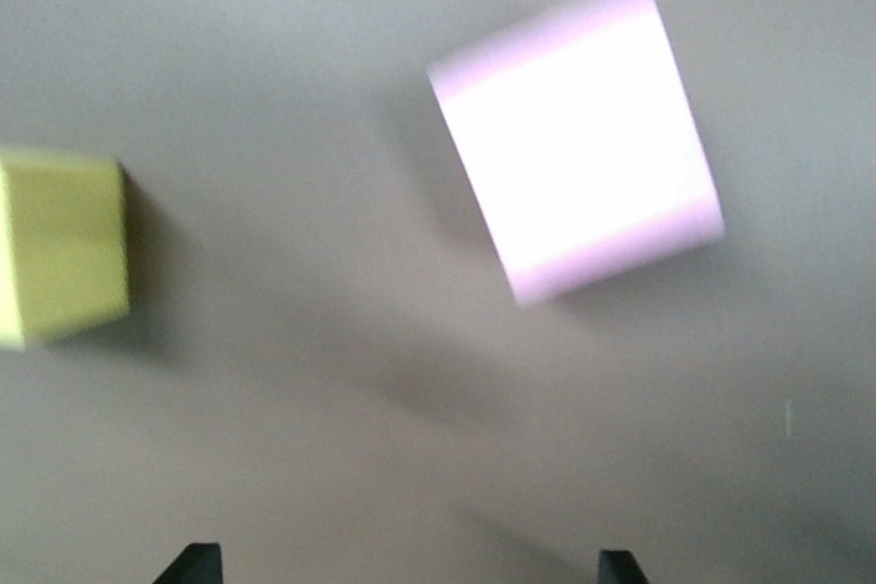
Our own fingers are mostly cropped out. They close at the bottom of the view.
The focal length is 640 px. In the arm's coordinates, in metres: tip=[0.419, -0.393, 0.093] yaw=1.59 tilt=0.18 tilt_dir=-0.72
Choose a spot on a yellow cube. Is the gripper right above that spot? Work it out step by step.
Yellow cube: at (23, 264)
Spot straight below the gripper: (456, 439)
Offset right in the image ≈ -0.136 m
Offset up in the image ≈ 0.078 m
Image right, in the arm's axes = (cos(yaw), sin(yaw)) = (cos(1.59), sin(1.59)) = (-0.019, 1.000)
Image up, in the arm's axes = (-sin(yaw), cos(yaw)) = (-1.000, -0.019)
Move = offset right × image right + offset up × image up = -0.136 × (-0.019, 1.000) + 0.078 × (-1.000, -0.019) = (-0.075, -0.137) m
New position = tip + move = (0.419, -0.393) + (-0.075, -0.137) = (0.344, -0.530) m
Length of the move = √((-0.075)² + (-0.137)²) = 0.156 m
Lined up (within 0.02 m)? 0.156 ≥ 0.02, so no
